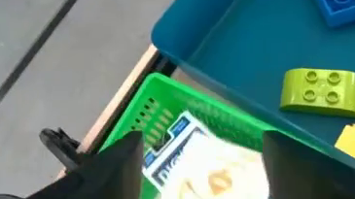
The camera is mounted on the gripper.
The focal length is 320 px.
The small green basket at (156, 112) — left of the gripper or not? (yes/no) yes
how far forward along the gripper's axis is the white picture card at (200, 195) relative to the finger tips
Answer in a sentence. The forward distance from the fingertips along the tool axis to the white picture card at (200, 195) is 92 millimetres.
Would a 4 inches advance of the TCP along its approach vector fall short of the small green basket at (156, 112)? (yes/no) yes
